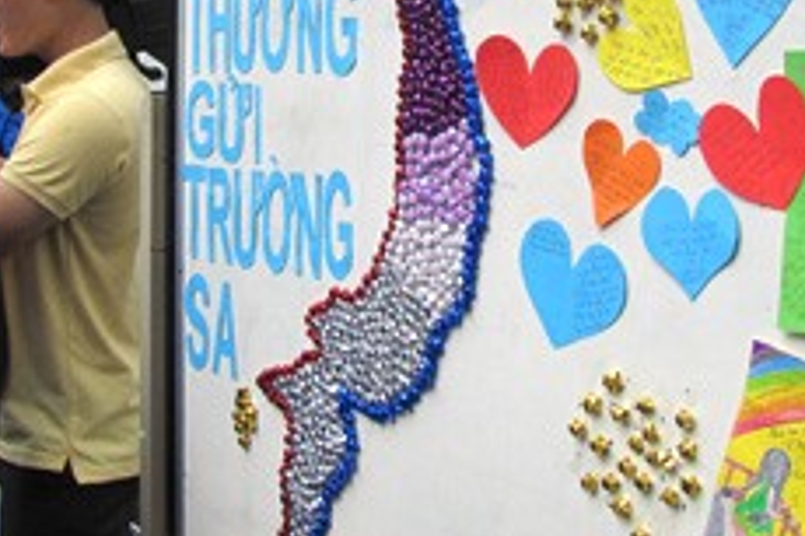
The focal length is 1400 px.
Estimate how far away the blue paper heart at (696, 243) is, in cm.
121.6
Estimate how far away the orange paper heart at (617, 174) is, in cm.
128.3
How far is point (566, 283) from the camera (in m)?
1.329
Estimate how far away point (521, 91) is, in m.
1.374
